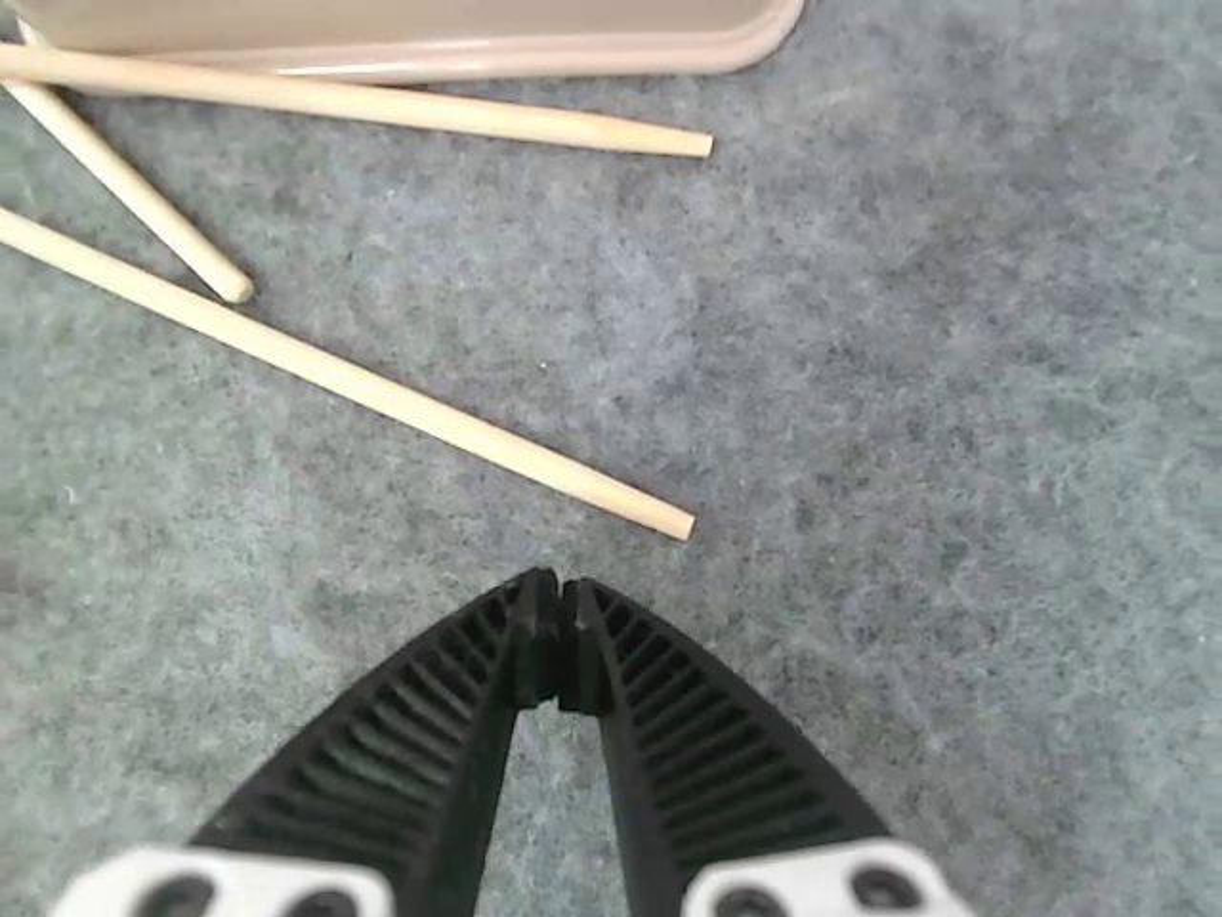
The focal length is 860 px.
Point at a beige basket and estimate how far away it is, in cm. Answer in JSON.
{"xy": [358, 39], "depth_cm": 15.0}
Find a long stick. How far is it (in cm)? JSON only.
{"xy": [41, 65], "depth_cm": 15.1}
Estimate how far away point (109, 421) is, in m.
0.149
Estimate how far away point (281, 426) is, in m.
0.148
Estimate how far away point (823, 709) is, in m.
0.139
